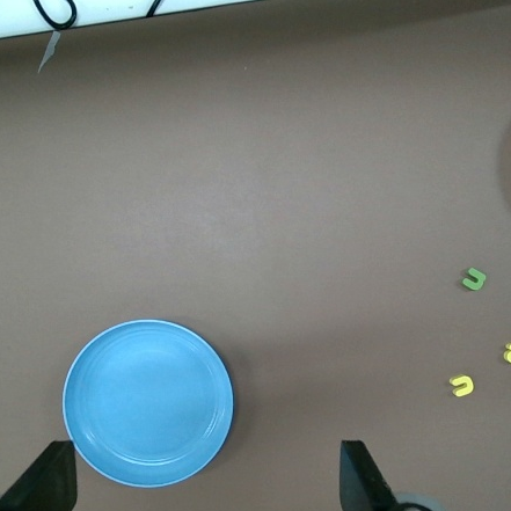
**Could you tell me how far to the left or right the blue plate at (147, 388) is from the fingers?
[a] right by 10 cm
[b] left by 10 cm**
b

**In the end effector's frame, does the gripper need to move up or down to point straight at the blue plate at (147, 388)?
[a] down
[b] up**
a

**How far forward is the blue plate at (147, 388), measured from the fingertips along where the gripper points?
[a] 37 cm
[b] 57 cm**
a

